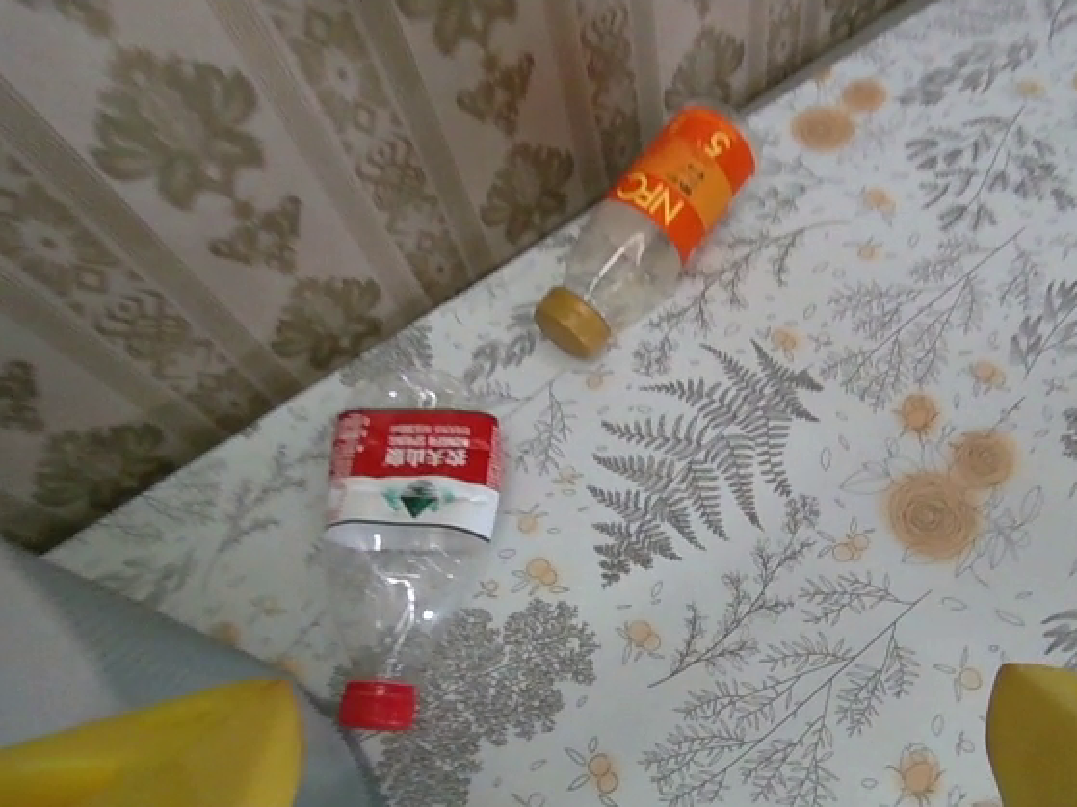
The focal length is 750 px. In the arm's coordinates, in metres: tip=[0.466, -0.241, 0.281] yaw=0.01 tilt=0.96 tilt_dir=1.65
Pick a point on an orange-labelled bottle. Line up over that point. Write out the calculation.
Orange-labelled bottle: at (652, 212)
Spot straight below the gripper: (694, 804)
Error right in the image ≈ -0.006 m
Error up in the image ≈ 0.279 m
Image right, in the arm's axes = (cos(yaw), sin(yaw)) = (cos(0.01), sin(0.01)) = (1.000, 0.010)
Image up, in the arm's axes = (-sin(yaw), cos(yaw)) = (-0.010, 1.000)
Move = error right × image right + error up × image up = -0.006 × (1.000, 0.010) + 0.279 × (-0.010, 1.000) = (-0.009, 0.279) m
Target = tip + move = (0.466, -0.241) + (-0.009, 0.279) = (0.457, 0.038) m
Length of the move = √((-0.009)² + 0.279²) = 0.279 m
Lined up before moving (within 0.02 m)? 0.279 ≥ 0.02, so no
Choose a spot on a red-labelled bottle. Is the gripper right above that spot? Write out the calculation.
Red-labelled bottle: at (407, 495)
Spot straight below the gripper: (694, 804)
Error right in the image ≈ -0.128 m
Error up in the image ≈ 0.131 m
Image right, in the arm's axes = (cos(yaw), sin(yaw)) = (cos(0.01), sin(0.01)) = (1.000, 0.010)
Image up, in the arm's axes = (-sin(yaw), cos(yaw)) = (-0.010, 1.000)
Move = error right × image right + error up × image up = -0.128 × (1.000, 0.010) + 0.131 × (-0.010, 1.000) = (-0.129, 0.130) m
Target = tip + move = (0.466, -0.241) + (-0.129, 0.130) = (0.337, -0.111) m
Length of the move = √((-0.129)² + 0.130²) = 0.183 m
Lined up (within 0.02 m)? 0.183 ≥ 0.02, so no
